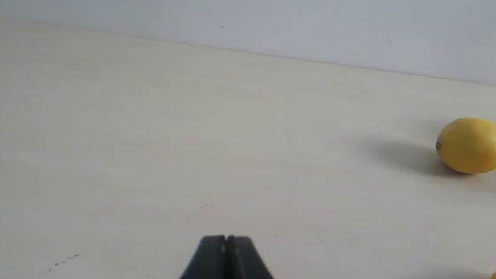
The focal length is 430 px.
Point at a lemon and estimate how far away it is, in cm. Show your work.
Pixel: (471, 146)
Endpoints: (472, 118), (472, 173)
Span in pixels = 173 − 118 = 55 px
Physical span ≈ 5.7 cm
Distance = focal length × physical span ÷ span in pixels = 430 × 5.7 ÷ 55 = 44.6 cm
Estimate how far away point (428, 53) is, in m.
0.658
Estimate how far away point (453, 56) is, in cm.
65.8
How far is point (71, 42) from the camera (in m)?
0.622
